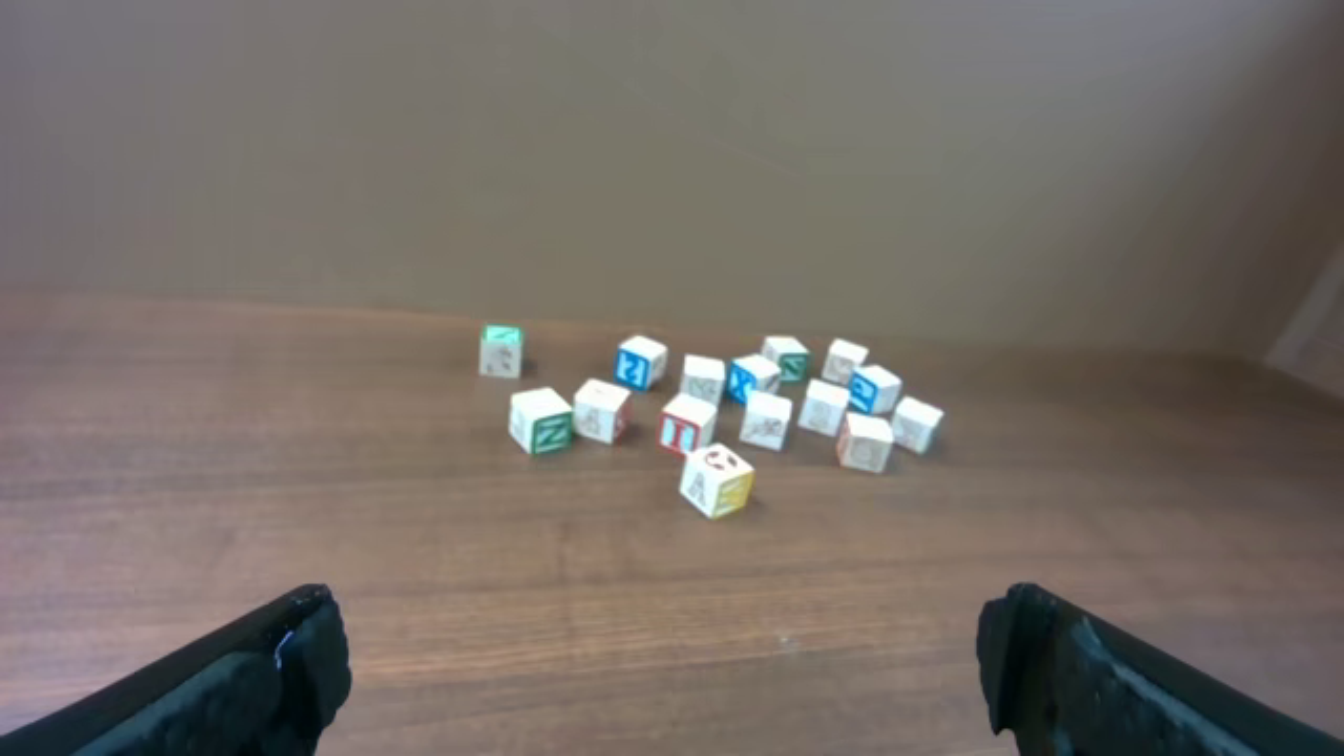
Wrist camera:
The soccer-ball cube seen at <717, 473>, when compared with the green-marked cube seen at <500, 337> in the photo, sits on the right.
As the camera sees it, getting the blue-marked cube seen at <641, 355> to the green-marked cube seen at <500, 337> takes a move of 0.104 m to the left, 0.013 m up and 0.019 m back.
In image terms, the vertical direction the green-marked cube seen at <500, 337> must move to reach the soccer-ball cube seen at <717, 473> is down.
